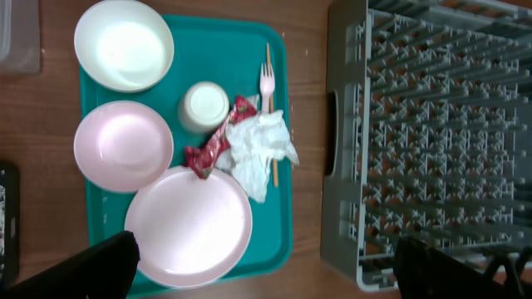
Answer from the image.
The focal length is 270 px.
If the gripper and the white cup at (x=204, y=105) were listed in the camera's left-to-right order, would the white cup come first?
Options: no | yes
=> yes
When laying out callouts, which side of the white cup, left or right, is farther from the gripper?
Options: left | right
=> left
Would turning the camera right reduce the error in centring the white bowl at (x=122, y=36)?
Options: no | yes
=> no
